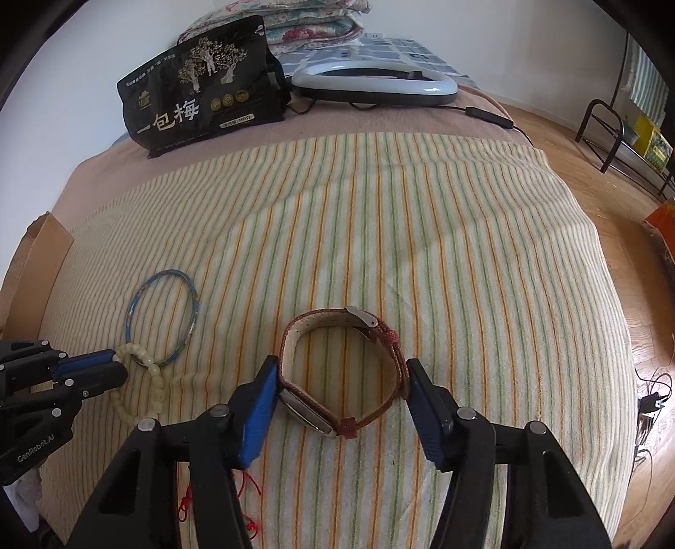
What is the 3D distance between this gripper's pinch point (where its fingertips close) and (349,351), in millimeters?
9

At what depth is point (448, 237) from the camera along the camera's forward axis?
150 millimetres

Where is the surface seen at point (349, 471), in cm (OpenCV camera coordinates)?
(0.5, 8.2, 10.0)

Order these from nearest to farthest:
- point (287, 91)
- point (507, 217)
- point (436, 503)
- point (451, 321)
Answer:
point (436, 503) < point (451, 321) < point (507, 217) < point (287, 91)

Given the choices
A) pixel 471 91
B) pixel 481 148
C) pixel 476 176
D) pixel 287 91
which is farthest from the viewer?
pixel 471 91

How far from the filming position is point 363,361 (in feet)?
0.404

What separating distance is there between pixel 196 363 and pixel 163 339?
0.107ft

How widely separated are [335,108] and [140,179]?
10.77 inches

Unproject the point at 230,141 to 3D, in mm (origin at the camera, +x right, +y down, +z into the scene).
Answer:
(-130, -181, 251)

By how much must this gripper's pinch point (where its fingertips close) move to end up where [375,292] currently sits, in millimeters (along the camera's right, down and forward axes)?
(18, -37, 10)

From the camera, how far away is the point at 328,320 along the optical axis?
126mm

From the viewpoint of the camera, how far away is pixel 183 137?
0.850 ft

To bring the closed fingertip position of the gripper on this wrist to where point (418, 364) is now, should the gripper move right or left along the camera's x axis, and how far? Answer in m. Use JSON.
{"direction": "right", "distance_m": 0.033}

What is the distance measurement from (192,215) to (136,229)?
0.078 metres

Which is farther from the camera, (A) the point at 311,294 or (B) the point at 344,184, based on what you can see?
(B) the point at 344,184

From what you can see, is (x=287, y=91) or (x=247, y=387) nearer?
(x=247, y=387)

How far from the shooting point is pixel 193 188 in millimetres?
206

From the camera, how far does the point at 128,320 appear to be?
144 millimetres

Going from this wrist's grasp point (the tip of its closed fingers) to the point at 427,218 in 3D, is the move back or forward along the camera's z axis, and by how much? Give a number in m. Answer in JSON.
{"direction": "forward", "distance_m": 0.029}

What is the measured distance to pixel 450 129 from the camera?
22.4cm

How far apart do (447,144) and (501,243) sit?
0.394 ft

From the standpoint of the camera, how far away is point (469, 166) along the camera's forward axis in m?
0.182

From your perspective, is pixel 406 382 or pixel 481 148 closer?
pixel 406 382

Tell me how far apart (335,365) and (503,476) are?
0.109 meters

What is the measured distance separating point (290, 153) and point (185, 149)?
186 mm

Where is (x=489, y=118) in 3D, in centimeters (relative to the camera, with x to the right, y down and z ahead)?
(19.6, -22.7, 23.9)

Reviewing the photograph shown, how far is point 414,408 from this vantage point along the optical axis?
9.3 cm
